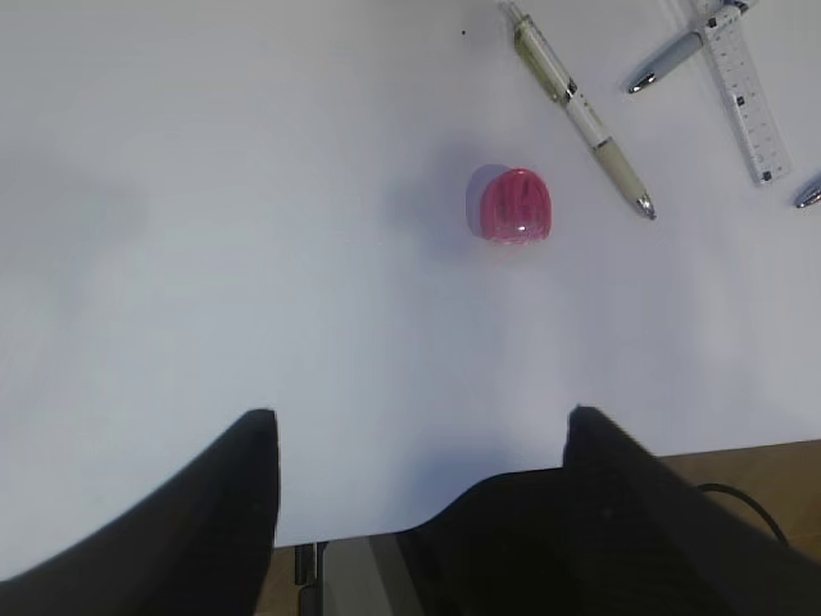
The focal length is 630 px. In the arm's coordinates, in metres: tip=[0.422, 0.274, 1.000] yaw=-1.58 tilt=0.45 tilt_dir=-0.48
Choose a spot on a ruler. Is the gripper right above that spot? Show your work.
Ruler: pixel (742, 93)
Going straight down, the gripper lands at: (328, 359)
Gap right in the image ≈ 0.252 m
Gap up in the image ≈ 0.161 m
Image right, in the arm's axes = (cos(yaw), sin(yaw)) = (cos(-1.58), sin(-1.58)) = (-0.009, -1.000)
Image up, in the arm's axes = (-sin(yaw), cos(yaw)) = (1.000, -0.009)
Move = gap right * image right + gap up * image up = 0.252 * (-0.009, -1.000) + 0.161 * (1.000, -0.009) = (0.159, -0.253) m
Goal = tip + move = (0.422, 0.274) + (0.159, -0.253) = (0.581, 0.021) m
Distance to move = sqrt(0.159^2 + (-0.253)^2) = 0.299 m
Lined up (within 0.02 m)? 0.299 >= 0.02, so no
